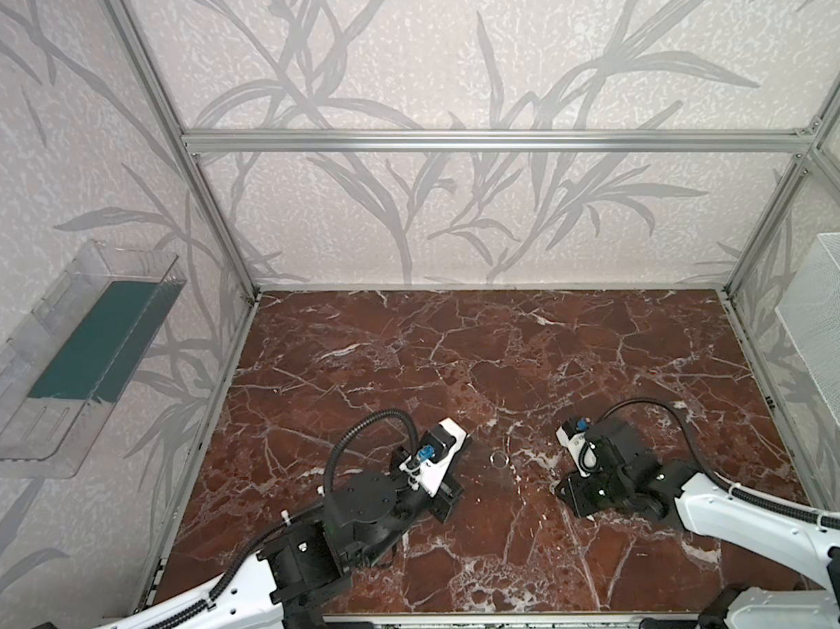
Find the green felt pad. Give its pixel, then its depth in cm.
(110, 342), 65.5 cm
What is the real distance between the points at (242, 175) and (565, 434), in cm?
81.6
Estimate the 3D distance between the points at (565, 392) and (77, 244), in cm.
87.2
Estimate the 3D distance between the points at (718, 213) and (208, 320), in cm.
115.0
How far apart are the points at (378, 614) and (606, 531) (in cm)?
39.8
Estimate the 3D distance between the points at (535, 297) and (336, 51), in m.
0.66
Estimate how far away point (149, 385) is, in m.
0.90
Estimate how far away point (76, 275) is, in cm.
73.2
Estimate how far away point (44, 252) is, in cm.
68.1
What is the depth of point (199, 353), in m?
1.07
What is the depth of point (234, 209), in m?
1.09
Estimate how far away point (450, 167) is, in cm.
103.2
